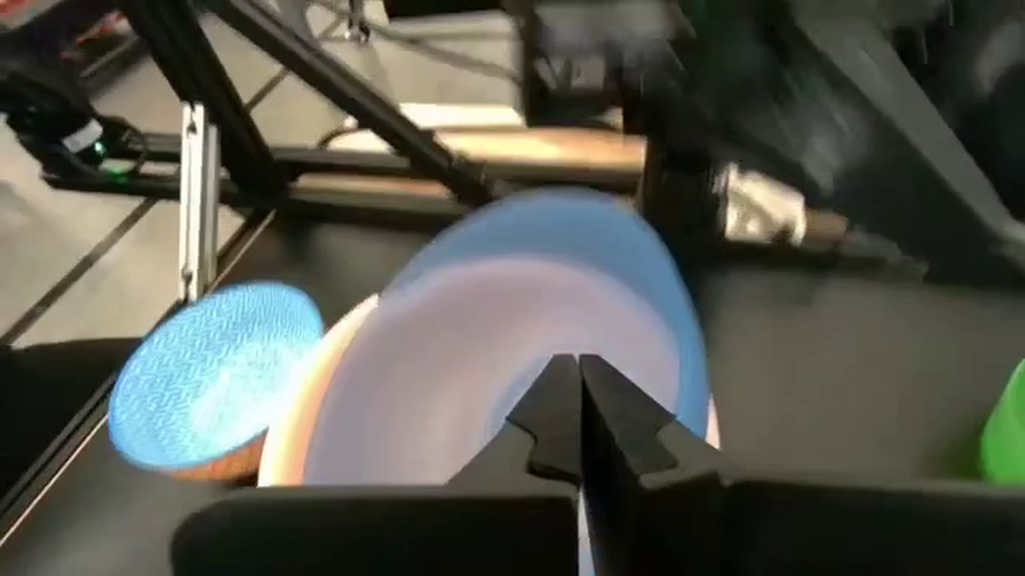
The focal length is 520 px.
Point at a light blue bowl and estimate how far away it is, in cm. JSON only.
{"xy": [209, 378], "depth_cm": 32.6}
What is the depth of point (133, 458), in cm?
26.2
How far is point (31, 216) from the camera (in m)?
1.85
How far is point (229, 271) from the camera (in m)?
0.43
